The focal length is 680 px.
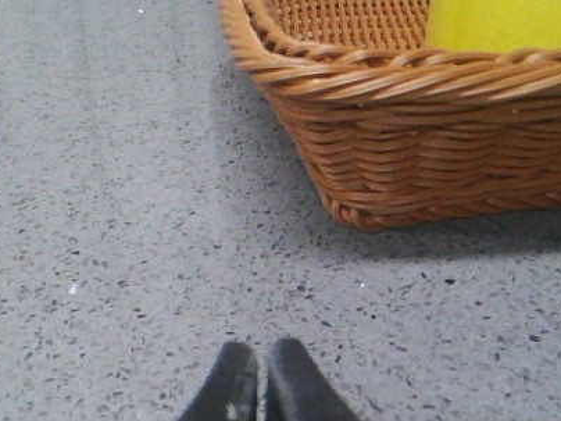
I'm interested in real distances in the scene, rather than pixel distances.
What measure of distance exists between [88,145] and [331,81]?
144 mm

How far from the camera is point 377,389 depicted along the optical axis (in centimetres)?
17.0

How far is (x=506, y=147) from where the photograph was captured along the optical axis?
7.73 inches

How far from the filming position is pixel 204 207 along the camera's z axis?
23.9 centimetres

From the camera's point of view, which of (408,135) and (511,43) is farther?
(511,43)

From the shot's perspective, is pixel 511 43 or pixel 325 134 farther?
pixel 511 43

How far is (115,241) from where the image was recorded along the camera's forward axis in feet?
0.730

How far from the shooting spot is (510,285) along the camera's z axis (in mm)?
204

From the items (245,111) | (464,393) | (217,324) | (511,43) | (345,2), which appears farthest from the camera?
(345,2)

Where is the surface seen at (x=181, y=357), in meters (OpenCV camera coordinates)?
(-0.026, 0.039, 0.179)

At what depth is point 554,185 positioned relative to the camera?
21.8 cm

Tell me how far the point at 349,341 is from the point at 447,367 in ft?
0.085

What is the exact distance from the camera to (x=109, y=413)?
0.164 meters

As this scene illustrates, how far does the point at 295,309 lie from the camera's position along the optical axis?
0.195 metres

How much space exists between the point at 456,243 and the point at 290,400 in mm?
145

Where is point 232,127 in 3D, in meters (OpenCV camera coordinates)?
(-0.021, -0.036, 0.293)

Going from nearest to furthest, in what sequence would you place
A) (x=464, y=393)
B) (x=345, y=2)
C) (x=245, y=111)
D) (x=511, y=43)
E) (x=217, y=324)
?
(x=464, y=393) → (x=217, y=324) → (x=511, y=43) → (x=245, y=111) → (x=345, y=2)

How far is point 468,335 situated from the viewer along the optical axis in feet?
0.611

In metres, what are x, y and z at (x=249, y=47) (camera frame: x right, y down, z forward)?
(-0.008, -0.043, 0.182)

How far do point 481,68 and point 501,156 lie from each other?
38mm

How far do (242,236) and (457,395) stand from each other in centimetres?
8.7
